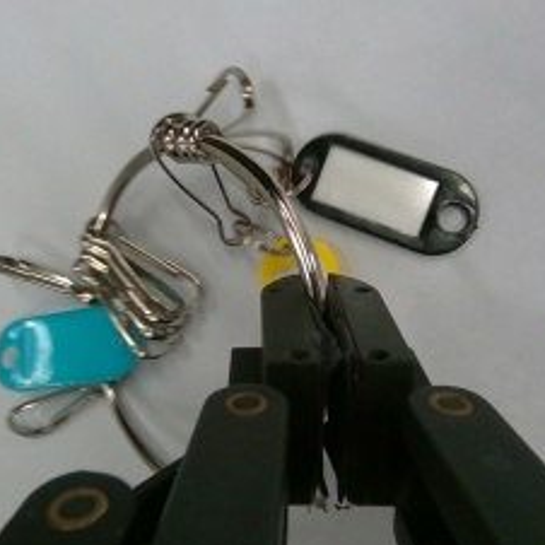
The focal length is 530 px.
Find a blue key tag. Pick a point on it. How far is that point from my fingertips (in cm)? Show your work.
Where the fingertips would meet: at (313, 319), depth ≈ 11.2 cm
Blue key tag: at (61, 350), depth ≈ 14.6 cm
Forward = object depth - fingertip depth = 14.6 - 11.2 = 3.4 cm
Right of the fingertips ≈ -6.8 cm
Down from the fingertips ≈ 1.1 cm
Straight-line distance = sqrt(forward^2 + right^2 + down^2) = sqrt(3.4^2 + (-6.8)^2 + 1.1^2) = 7.7 cm
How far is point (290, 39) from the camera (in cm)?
14.4
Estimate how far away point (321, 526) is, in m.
0.142
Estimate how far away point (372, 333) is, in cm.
8.6
